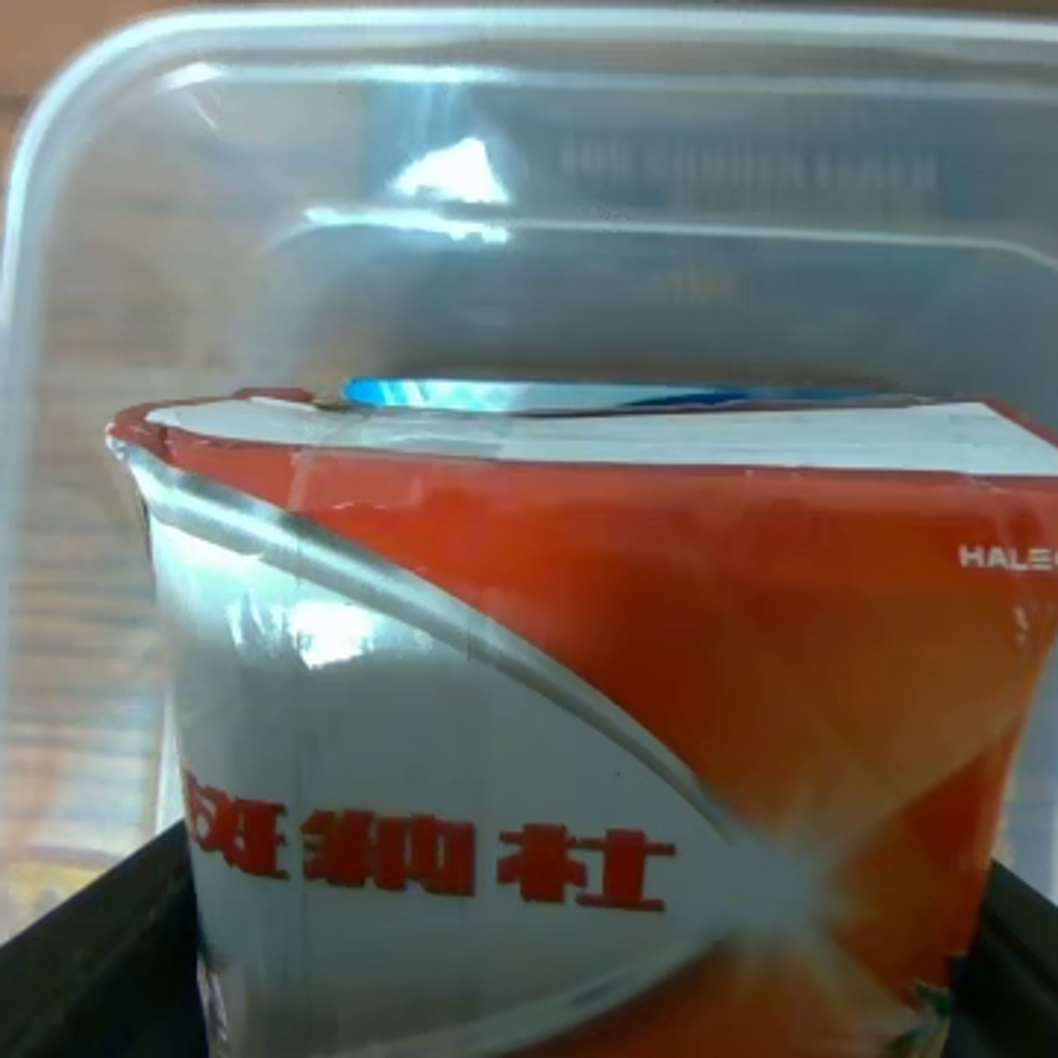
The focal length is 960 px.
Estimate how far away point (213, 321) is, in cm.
19.3
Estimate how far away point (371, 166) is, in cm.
19.2
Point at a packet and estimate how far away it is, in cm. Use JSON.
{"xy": [609, 659], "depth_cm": 6.1}
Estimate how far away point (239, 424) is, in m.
0.069
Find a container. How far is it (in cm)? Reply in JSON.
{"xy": [1053, 218], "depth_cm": 18.6}
